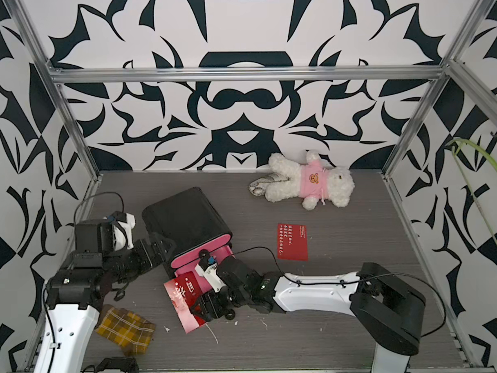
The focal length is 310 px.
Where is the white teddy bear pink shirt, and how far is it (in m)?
(316, 181), 1.093 m
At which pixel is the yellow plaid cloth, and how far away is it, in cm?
(135, 332), 83.0 cm
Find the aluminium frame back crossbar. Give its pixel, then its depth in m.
(55, 73), 0.930 m
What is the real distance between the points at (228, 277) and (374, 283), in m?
0.295
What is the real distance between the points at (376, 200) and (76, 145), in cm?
112.9
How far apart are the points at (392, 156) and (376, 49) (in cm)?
45.0
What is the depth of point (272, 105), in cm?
104.9
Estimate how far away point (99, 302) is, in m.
0.508
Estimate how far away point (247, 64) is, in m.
0.946
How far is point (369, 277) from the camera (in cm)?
50.1
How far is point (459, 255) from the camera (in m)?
0.898
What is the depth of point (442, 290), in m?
0.975
